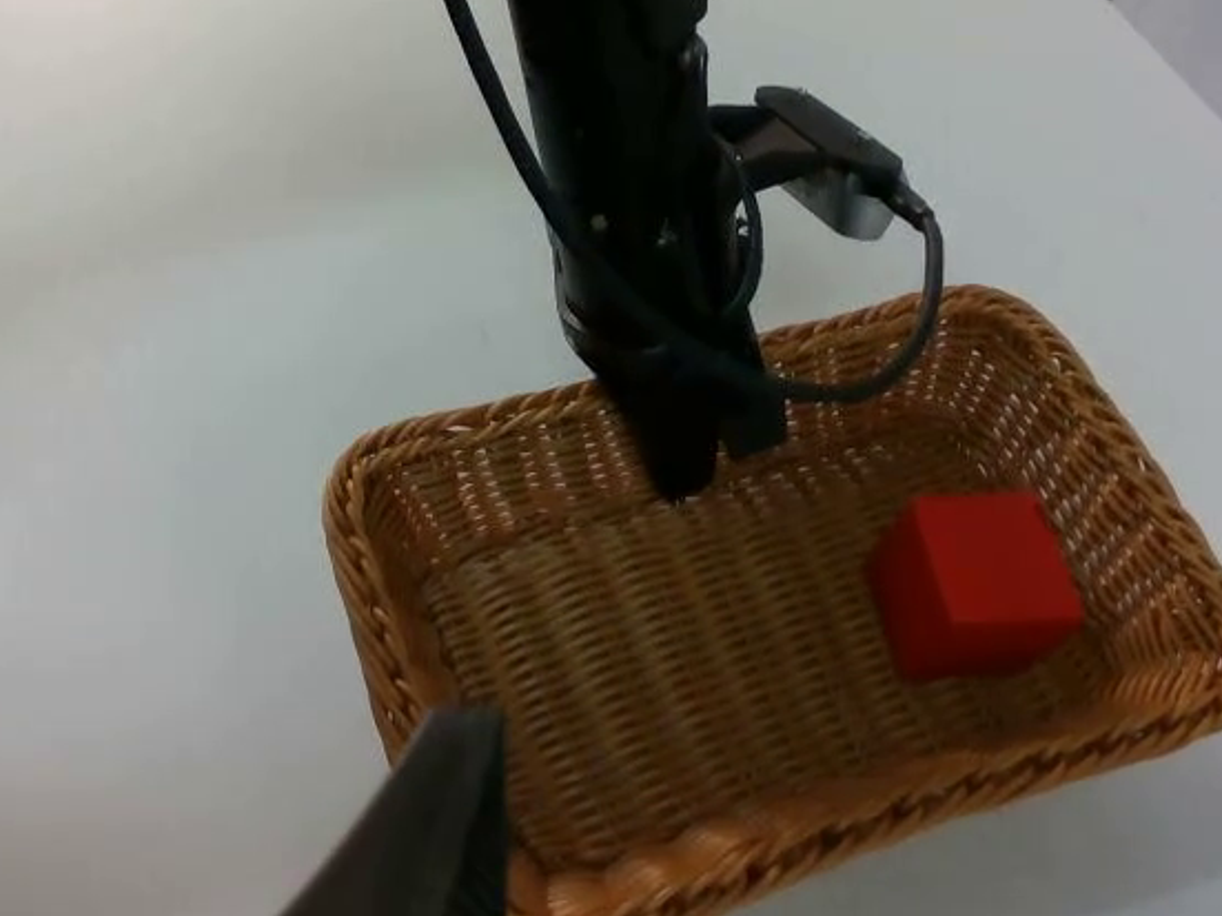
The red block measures 6.8 centimetres across.
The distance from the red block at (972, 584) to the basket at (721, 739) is 10.2 centimetres.
